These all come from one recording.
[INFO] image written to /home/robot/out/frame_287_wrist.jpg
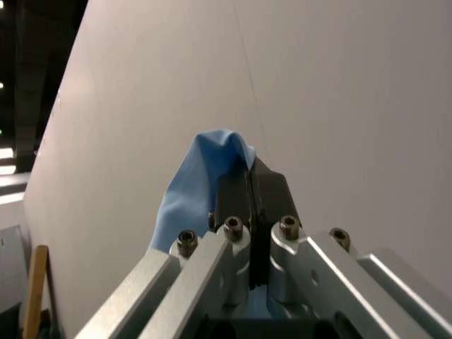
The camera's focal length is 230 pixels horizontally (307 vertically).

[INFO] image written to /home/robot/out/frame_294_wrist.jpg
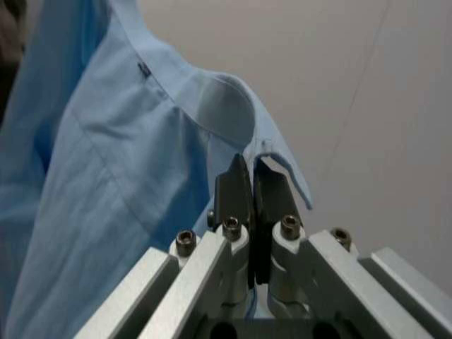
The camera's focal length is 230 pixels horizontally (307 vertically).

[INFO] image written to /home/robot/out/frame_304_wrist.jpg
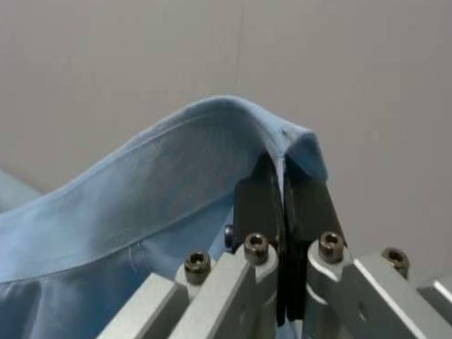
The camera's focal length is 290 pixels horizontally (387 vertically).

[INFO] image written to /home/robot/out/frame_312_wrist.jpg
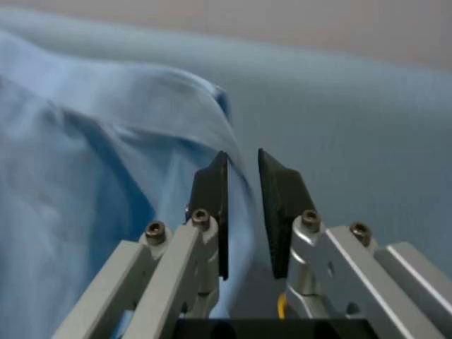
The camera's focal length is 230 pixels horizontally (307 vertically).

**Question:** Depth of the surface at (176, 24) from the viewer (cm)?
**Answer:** 63

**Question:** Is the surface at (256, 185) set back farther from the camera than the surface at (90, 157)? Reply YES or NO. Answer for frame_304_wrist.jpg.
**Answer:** NO

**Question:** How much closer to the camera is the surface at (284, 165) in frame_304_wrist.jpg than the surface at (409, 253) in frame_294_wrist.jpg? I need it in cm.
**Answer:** 33

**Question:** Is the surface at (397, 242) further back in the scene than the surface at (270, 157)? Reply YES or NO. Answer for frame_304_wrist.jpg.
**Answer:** YES

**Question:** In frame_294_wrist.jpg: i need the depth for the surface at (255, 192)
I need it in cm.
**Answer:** 11

